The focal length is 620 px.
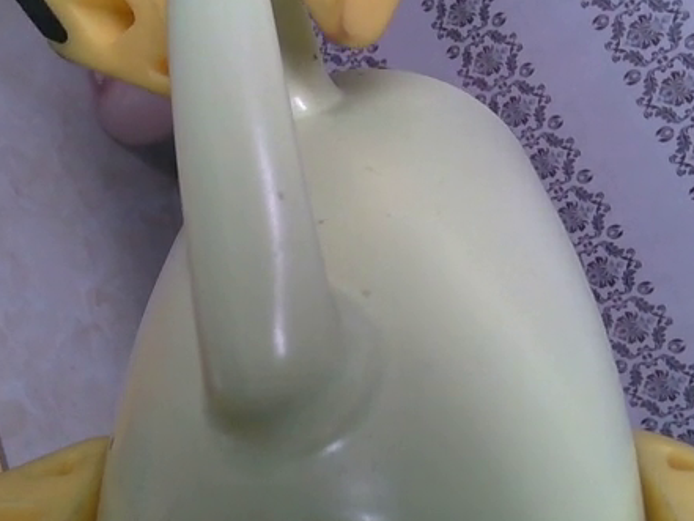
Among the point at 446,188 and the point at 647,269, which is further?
the point at 647,269

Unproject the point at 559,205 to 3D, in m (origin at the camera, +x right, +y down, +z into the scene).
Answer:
(0.209, -0.055, 0.607)

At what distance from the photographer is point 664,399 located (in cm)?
58.1

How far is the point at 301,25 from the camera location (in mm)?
97

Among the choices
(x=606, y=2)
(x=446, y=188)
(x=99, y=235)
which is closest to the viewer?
(x=446, y=188)

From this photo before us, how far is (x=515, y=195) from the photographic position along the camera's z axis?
3.51 inches

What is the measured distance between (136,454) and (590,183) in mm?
590

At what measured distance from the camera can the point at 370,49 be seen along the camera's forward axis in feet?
2.261

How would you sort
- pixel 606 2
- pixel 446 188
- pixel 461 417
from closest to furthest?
pixel 461 417, pixel 446 188, pixel 606 2

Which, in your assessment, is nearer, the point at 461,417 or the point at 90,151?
the point at 461,417

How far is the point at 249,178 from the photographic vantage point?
6.2 centimetres

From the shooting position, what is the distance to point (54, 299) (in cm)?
37.9

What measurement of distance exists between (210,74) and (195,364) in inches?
1.22

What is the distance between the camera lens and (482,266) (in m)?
0.073

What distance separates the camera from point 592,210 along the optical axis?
1.943ft

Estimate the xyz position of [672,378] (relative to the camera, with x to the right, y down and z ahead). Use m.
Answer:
(0.303, 0.110, 0.575)

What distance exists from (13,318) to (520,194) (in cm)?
34.5

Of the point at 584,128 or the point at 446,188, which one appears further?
the point at 584,128

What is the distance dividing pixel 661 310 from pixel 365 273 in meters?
0.584

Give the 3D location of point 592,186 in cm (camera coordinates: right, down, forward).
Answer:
(23.5, -7.1, 58.9)

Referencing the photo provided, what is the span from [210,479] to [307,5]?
7.0 centimetres

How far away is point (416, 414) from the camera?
5.8 cm

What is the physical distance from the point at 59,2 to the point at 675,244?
0.572 metres
